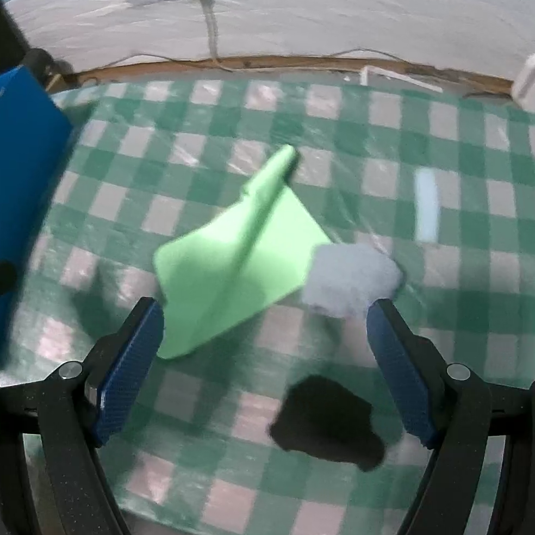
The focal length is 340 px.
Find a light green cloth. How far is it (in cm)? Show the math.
Position in the image: (220, 274)
Endpoints: (204, 225), (269, 305)
Size in pixels = √((269 - 204)² + (305 - 225)²) = 103 px
Real size ≈ 8.4 cm
Distance from the camera = focal length × real size / size in pixels = 340 × 8.4 / 103 = 27.7 cm
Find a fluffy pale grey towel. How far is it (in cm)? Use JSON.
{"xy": [350, 277], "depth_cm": 21.1}
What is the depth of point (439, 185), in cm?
26.5
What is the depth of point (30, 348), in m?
0.227
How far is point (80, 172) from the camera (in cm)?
30.0
